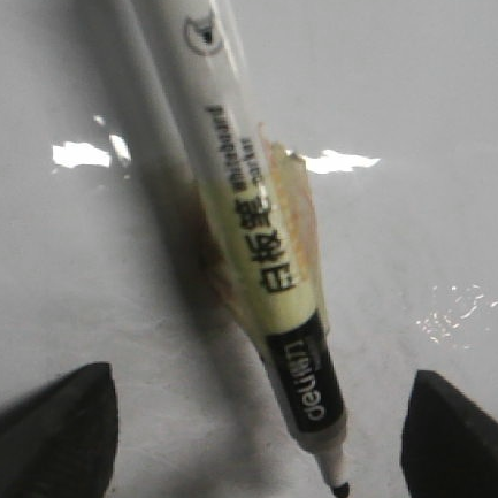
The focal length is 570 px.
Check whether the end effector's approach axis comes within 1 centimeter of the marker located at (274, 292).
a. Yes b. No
b.
